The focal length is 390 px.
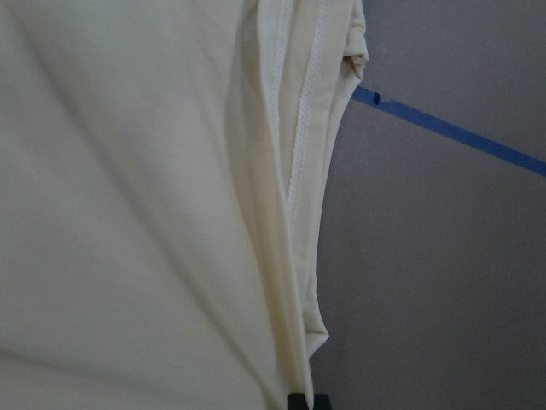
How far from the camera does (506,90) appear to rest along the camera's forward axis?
27.3cm

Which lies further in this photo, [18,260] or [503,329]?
[503,329]

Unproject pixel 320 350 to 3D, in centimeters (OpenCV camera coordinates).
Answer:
(2.3, 7.4, 19.8)

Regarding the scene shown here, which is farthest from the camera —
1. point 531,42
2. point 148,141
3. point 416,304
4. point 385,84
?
point 531,42

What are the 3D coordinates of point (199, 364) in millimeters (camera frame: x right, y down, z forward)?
(-33, 70, 172)

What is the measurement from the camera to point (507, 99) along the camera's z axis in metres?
0.271

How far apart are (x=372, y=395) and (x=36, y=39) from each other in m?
0.245

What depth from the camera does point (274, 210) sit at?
0.633 feet

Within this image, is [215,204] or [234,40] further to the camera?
[234,40]

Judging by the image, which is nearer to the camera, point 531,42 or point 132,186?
point 132,186

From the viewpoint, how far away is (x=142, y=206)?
18.2cm

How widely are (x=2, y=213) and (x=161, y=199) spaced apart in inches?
2.65

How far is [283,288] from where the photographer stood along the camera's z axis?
0.180 meters

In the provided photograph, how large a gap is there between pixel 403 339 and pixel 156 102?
180 millimetres

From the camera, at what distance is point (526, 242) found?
247mm

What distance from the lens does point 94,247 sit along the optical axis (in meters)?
0.174

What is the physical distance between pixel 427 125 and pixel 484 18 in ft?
0.353

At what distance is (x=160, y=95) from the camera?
8.01 inches

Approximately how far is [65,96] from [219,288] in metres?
0.119

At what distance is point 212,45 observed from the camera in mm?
222

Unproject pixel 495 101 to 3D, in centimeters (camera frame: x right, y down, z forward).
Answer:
(15.0, -7.0, 26.8)

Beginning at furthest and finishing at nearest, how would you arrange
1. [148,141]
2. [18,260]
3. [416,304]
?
1. [416,304]
2. [148,141]
3. [18,260]

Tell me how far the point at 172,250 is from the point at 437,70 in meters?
0.206
